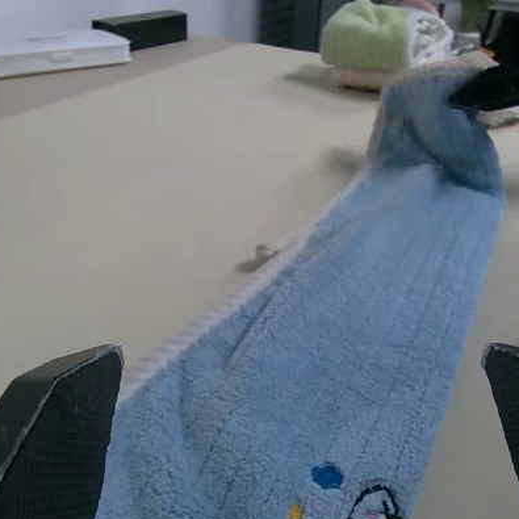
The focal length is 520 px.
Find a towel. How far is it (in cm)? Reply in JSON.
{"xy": [272, 440], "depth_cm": 17.7}
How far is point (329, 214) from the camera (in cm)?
32.6
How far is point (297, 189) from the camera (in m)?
0.376
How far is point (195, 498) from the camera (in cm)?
15.5
